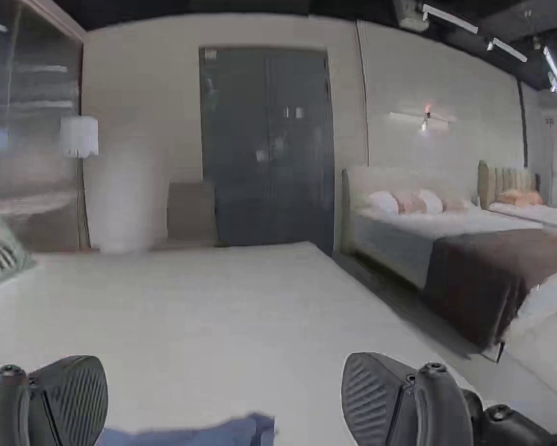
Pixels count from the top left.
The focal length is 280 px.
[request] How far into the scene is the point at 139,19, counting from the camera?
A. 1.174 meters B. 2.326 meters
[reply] B
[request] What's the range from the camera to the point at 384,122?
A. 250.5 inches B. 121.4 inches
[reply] B
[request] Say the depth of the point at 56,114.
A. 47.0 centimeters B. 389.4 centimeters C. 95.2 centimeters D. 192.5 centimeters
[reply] D
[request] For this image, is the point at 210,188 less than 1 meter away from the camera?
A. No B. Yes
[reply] A
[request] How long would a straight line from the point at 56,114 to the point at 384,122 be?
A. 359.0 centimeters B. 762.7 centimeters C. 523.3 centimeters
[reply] A
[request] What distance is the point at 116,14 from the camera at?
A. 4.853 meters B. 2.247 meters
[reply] B
